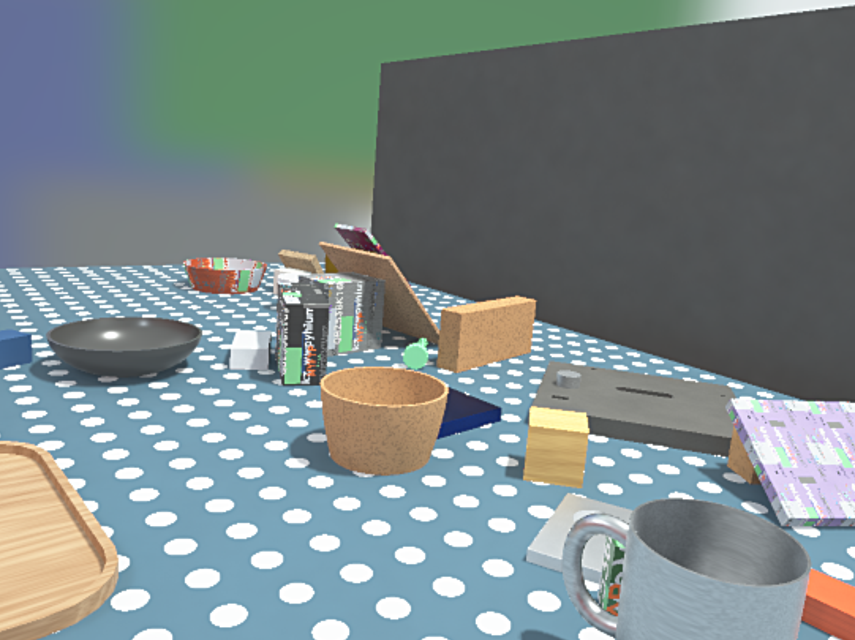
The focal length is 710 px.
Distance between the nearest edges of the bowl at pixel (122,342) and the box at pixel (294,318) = 3in
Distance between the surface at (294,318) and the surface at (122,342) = 9in
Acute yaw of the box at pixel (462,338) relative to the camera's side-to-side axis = 50°
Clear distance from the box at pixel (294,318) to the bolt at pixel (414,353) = 4in
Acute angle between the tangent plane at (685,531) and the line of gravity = 0°
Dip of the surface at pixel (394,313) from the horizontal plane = 47°
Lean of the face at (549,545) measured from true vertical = 89°
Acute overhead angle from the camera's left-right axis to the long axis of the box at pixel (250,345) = 80°
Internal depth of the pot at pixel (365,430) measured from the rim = 2in
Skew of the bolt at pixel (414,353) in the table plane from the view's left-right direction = 83°
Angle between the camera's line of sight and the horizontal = 12°
